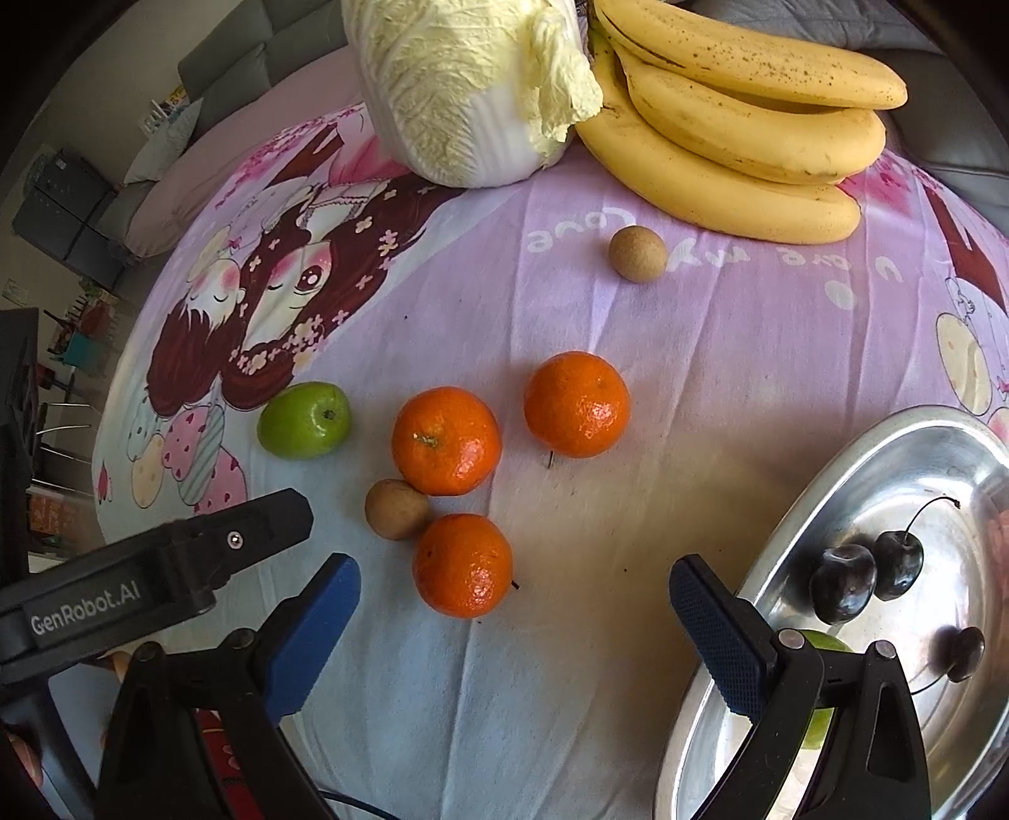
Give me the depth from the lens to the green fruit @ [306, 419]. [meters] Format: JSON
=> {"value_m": 0.151}
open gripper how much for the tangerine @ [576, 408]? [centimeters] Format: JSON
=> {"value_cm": 3.5}
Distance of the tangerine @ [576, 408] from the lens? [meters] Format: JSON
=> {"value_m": 0.121}
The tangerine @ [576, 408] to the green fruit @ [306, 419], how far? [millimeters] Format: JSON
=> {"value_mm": 113}
